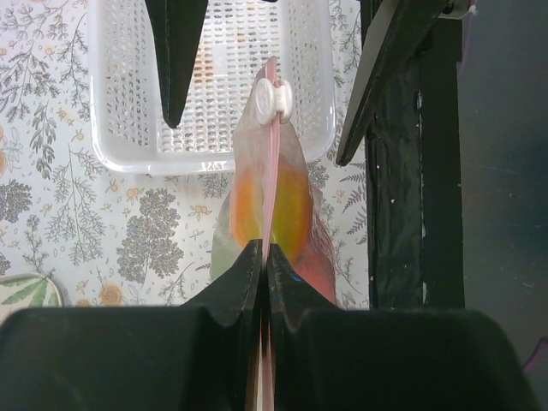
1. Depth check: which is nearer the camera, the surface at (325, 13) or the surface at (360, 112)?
surface at (360, 112)
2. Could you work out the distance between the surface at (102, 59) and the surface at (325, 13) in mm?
255
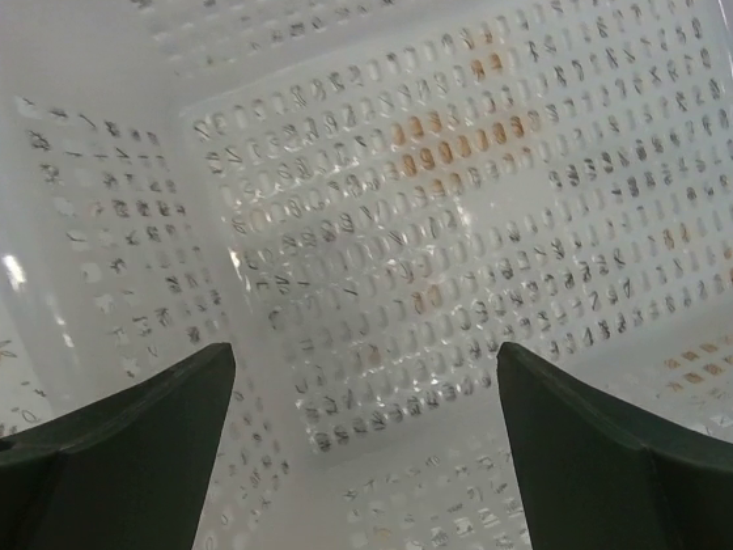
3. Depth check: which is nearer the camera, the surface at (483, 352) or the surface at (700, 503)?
surface at (700, 503)
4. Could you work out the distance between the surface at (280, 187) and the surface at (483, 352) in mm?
130
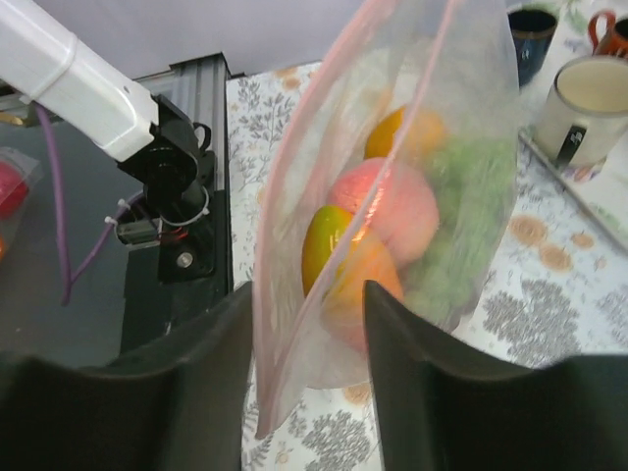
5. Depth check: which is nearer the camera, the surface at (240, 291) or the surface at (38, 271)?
surface at (240, 291)
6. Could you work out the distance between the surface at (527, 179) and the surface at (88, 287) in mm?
547
